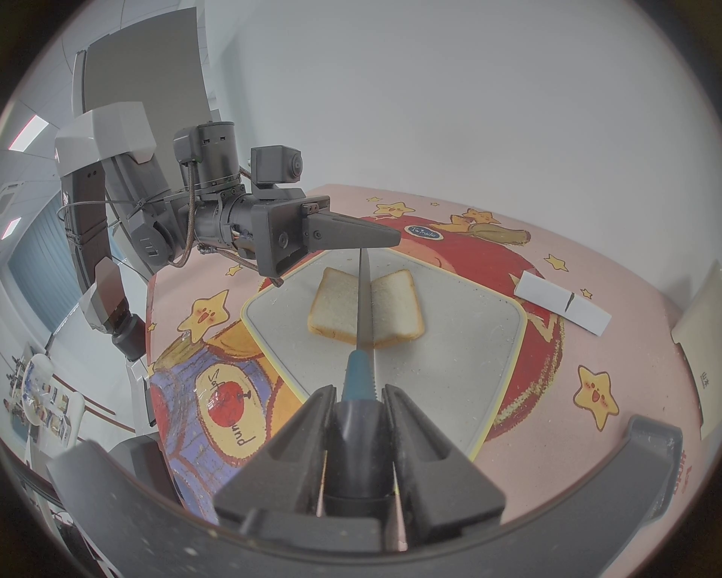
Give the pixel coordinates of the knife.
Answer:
(363, 279)

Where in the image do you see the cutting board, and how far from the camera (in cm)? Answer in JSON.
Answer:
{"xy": [466, 339], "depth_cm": 15.2}

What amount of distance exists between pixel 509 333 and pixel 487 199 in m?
0.325

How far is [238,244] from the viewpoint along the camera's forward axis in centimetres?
15.0

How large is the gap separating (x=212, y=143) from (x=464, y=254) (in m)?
0.305

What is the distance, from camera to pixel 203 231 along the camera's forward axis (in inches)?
5.81

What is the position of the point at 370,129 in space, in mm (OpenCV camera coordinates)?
(27, -400, 406)

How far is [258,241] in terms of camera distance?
0.115 meters

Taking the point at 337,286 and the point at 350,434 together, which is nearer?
the point at 350,434

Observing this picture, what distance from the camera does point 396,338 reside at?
0.503 ft

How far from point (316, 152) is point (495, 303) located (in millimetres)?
663

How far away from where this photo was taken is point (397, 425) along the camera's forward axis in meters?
0.061

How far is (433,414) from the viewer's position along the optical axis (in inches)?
4.50

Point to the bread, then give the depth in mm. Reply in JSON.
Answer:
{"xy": [394, 305], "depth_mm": 176}

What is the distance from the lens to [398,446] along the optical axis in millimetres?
54

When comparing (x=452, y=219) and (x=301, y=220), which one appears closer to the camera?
(x=301, y=220)

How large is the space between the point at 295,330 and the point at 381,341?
0.273 ft

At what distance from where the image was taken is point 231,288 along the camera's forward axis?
0.808 feet

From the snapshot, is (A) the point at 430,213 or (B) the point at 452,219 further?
(A) the point at 430,213

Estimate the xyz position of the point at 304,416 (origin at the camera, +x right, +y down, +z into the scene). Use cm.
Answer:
(-2.1, 4.8, 6.4)
